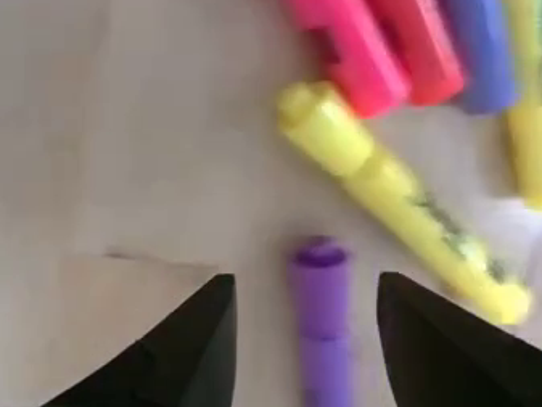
the surface at (488, 369) range from camera: 6.6 cm
the surface at (536, 81) distance from lens: 16.9 cm
farther-by the surface at (446, 217) vs the surface at (243, 21): 2.9 cm
camera range to the surface at (201, 79): 14.2 cm
dist the surface at (243, 21) to the surface at (446, 217): 8.9 cm
the surface at (488, 15) range from camera: 15.4 cm
